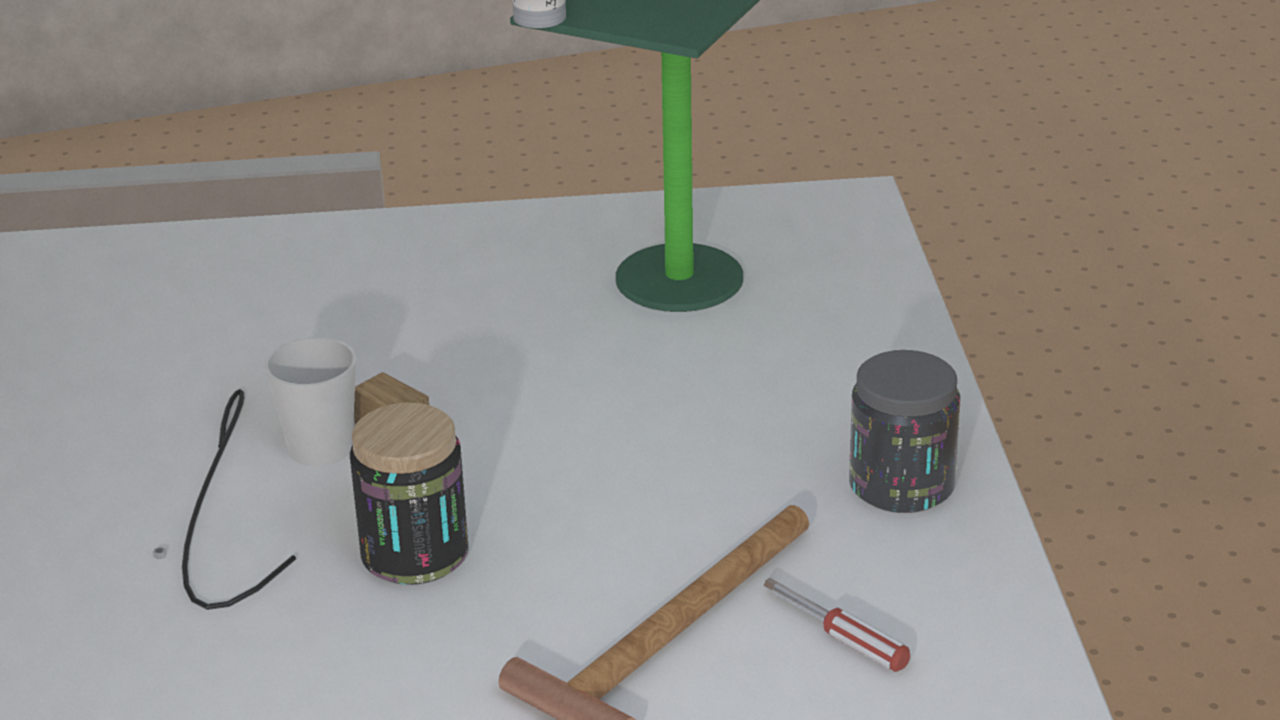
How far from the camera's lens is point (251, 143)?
155.97 inches

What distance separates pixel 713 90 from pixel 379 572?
8.019 feet

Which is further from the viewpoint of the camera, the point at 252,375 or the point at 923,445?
the point at 252,375

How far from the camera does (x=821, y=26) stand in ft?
14.207

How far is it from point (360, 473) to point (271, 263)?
0.538 meters

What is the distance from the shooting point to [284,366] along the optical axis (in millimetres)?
1918

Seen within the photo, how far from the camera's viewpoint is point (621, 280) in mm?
2154

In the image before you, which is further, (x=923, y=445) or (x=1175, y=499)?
(x=1175, y=499)

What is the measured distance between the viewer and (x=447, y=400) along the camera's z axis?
1.999m

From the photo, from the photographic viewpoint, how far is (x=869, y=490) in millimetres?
1836

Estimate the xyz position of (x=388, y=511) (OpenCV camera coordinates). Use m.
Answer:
(-0.193, 0.116, 1.732)

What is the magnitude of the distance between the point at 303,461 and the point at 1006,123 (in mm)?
2301

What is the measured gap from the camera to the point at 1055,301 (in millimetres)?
3446

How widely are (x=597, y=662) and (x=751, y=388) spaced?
42.4 centimetres

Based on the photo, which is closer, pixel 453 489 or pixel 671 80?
pixel 453 489

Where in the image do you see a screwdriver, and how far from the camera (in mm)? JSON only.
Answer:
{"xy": [849, 629], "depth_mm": 1686}

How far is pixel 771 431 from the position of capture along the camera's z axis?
6.384ft

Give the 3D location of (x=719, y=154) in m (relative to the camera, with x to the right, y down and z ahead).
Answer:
(0.137, -0.353, 3.886)
